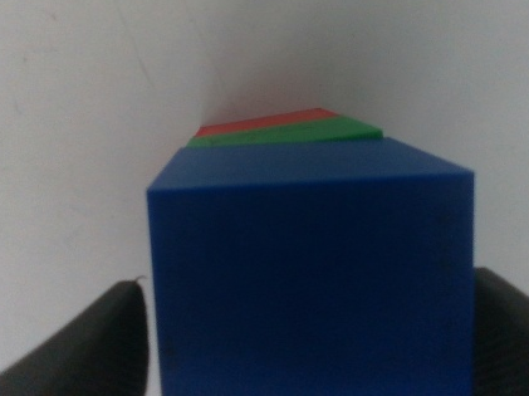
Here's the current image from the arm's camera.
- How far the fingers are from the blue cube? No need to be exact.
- About 3 centimetres
